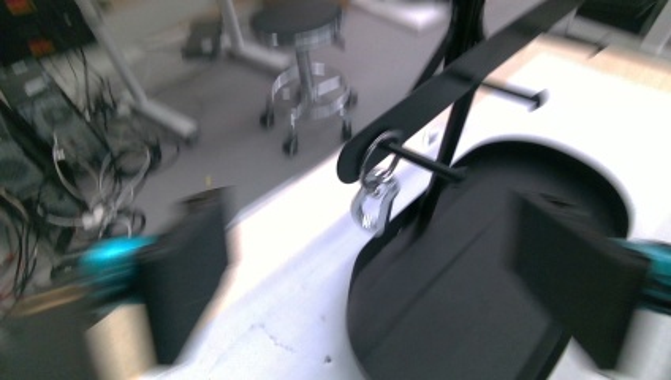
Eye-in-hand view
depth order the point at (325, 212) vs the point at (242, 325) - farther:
point at (325, 212)
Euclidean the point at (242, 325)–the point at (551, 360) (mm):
227
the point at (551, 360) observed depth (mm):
230
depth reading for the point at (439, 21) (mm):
2174
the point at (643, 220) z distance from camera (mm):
322
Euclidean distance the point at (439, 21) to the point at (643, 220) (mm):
2188
